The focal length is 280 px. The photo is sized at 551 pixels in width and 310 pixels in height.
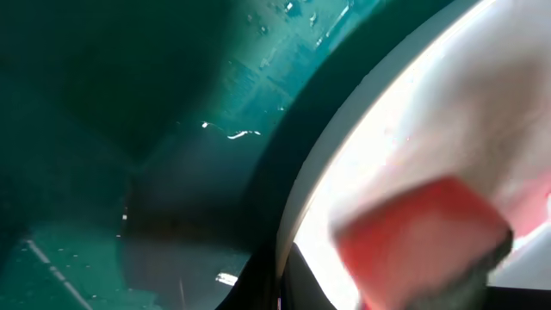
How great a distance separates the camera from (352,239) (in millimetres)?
105

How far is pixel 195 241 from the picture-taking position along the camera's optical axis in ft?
0.290

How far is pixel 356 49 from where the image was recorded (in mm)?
73

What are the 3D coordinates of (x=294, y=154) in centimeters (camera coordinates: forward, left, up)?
(8.4, -0.5, 0.0)

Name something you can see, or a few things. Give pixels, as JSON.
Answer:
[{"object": "sponge", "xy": [422, 237]}]

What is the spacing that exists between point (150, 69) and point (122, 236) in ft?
0.159

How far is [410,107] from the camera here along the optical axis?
8.9 centimetres

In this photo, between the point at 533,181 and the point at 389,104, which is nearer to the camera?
the point at 389,104

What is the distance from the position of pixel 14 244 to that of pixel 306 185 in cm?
7.8

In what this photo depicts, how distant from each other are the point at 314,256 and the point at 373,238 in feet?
0.074

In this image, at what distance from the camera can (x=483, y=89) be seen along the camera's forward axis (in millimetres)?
95

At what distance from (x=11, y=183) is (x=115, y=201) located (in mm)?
21

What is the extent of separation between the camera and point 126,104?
0.062 metres

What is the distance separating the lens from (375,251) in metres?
0.099

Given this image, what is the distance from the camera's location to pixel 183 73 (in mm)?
63

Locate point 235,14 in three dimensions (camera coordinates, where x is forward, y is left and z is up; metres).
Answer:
(0.060, 0.009, 0.031)

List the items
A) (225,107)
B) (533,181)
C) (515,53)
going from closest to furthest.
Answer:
(225,107) < (515,53) < (533,181)

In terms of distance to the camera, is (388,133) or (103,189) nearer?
(103,189)
